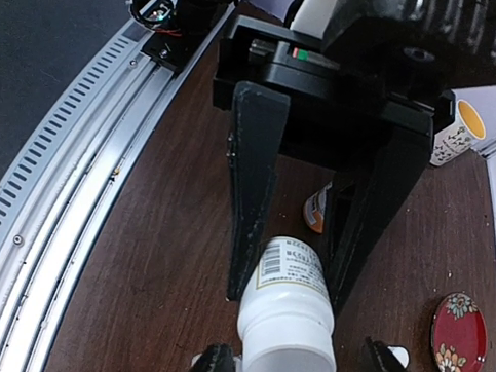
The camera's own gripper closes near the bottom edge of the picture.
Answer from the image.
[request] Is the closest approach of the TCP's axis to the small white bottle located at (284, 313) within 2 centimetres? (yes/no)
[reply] Yes
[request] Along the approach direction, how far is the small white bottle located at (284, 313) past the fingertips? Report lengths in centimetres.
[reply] Around 1.1 centimetres
